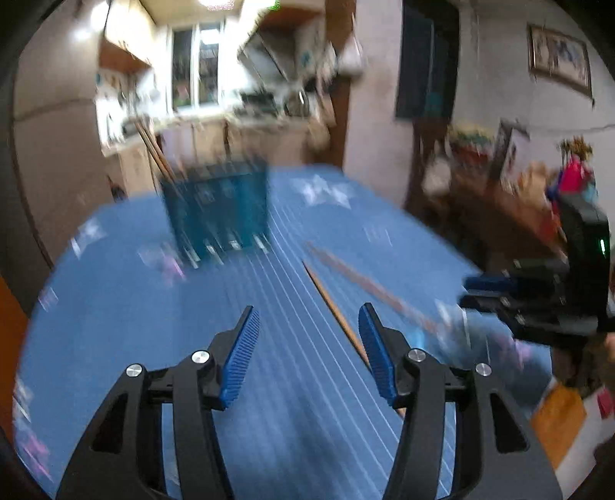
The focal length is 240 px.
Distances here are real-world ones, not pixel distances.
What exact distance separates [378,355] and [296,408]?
0.14m

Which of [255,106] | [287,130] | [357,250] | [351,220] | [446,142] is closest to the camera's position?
[357,250]

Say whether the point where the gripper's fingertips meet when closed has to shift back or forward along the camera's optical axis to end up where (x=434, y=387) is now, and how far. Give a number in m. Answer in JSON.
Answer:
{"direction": "back", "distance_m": 0.074}

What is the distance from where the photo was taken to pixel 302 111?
1438mm

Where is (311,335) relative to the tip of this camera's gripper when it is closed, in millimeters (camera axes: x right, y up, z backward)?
(2, -49, -107)

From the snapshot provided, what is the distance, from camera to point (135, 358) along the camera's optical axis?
0.19 meters

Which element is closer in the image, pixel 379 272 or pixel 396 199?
pixel 379 272

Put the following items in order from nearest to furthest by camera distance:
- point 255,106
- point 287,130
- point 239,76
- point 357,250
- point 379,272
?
point 379,272
point 357,250
point 287,130
point 255,106
point 239,76

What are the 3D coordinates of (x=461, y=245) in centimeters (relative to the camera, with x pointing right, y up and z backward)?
(120.3, 6.9, -159.7)

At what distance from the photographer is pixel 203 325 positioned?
0.24 m

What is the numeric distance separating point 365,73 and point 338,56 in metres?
0.19

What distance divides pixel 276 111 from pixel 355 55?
3.194 ft

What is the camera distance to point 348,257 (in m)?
0.35

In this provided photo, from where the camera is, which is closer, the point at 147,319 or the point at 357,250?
the point at 147,319

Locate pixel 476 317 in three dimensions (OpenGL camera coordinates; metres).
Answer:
(0.224, -0.085, -0.252)

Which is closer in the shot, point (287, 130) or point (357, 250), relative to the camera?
point (357, 250)

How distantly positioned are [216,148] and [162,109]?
1075mm

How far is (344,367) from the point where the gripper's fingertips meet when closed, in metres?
0.11

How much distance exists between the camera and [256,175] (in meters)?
0.27

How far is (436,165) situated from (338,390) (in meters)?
1.72

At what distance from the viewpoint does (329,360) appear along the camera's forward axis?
21.3 cm

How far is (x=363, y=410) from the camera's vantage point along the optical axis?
17.1cm

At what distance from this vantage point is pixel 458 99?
1.45 m

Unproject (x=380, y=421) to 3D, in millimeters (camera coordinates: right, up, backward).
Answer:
(62, -145, -161)

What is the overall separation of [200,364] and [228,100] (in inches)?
137.52

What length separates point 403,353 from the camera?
0.251ft

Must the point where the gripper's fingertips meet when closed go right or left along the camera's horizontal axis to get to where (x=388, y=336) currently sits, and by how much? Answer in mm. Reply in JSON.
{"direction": "right", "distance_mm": 32}
